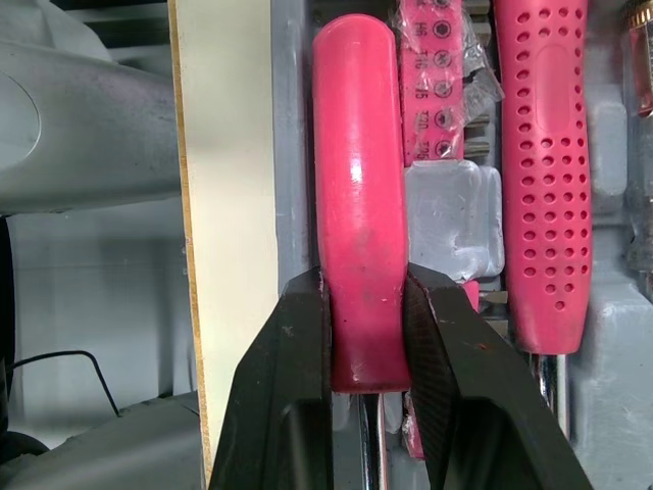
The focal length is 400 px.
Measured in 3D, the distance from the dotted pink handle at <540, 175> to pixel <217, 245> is 96 millimetres.
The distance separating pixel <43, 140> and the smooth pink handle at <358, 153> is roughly 205 millimetres.
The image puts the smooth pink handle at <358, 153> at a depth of 89 millimetres.
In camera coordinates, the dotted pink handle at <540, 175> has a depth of 101 millimetres.
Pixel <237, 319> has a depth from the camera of 128 millimetres.
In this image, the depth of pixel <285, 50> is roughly 104 millimetres.
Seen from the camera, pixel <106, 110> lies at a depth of 236 millimetres.
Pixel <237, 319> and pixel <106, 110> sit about 183 millimetres from each other.
